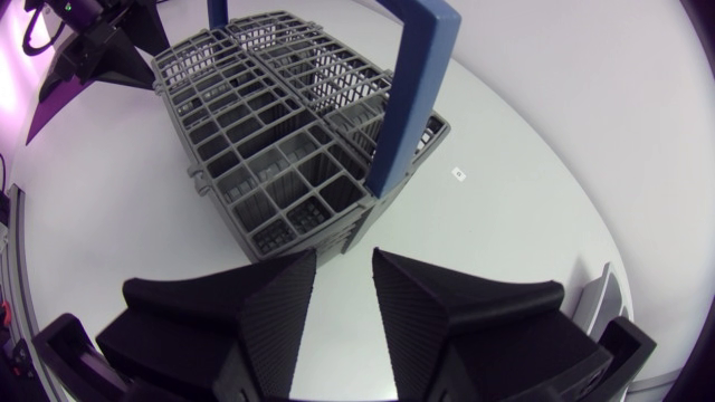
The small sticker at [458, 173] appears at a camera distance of 29.9 centimeters.
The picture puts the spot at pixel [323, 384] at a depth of 16.7 centimeters.
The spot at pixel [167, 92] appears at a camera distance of 13.5 centimeters.
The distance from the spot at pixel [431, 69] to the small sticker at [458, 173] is 25.7 centimeters.
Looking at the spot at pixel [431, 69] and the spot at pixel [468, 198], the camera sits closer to the spot at pixel [431, 69].
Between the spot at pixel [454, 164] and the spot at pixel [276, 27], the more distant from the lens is the spot at pixel [454, 164].
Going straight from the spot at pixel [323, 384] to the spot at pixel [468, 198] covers 25.5 centimeters.
